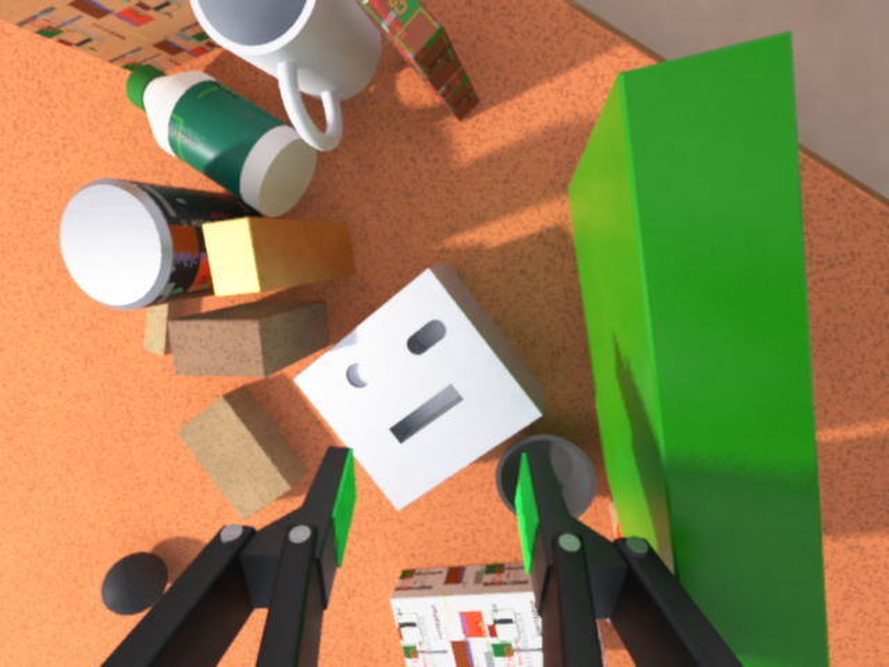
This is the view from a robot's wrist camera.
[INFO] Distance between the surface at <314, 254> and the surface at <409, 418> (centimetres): 12.8cm
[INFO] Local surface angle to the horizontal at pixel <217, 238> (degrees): 0 deg
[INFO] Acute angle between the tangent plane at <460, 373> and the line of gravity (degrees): 90 deg
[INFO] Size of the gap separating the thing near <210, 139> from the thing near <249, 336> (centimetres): 6.2cm
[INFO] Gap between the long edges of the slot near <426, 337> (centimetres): 1.4cm
